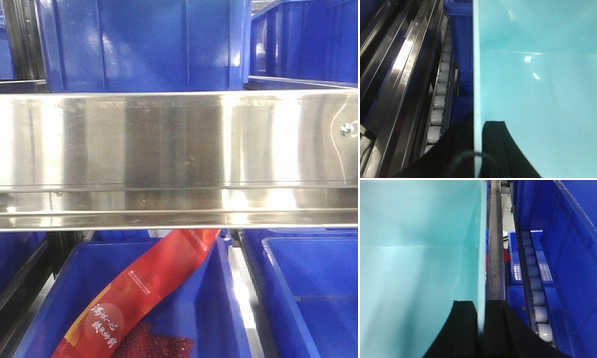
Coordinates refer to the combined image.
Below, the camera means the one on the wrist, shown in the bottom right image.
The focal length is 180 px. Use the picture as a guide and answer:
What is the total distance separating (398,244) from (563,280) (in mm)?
304

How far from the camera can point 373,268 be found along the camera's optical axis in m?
0.24

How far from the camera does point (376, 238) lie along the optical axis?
24.9cm

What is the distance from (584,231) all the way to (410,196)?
245 millimetres

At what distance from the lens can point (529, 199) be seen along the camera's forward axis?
0.48 metres

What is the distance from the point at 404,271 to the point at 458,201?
0.11 meters

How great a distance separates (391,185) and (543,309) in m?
0.33

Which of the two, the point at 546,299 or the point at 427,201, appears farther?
the point at 546,299

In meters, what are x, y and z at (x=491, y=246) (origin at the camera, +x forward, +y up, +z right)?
(0.462, 0.044, 0.036)

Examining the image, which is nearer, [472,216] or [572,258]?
[472,216]

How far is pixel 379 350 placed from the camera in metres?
0.20

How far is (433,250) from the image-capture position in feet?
0.81

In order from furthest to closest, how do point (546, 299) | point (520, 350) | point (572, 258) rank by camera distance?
point (546, 299) → point (572, 258) → point (520, 350)

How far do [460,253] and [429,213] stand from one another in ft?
0.21

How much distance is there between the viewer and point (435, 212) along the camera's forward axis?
21.9 cm

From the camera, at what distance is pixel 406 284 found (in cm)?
22.5

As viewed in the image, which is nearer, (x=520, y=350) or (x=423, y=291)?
(x=520, y=350)

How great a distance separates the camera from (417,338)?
8.25 inches

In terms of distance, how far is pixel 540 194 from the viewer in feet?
1.52

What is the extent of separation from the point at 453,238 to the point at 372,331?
0.15 m

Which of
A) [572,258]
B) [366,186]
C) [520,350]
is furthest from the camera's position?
[572,258]

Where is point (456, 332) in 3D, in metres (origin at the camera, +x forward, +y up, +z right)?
(0.083, -0.031, -0.009)

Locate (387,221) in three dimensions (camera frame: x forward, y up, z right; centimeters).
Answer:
(23.4, 5.4, -11.2)
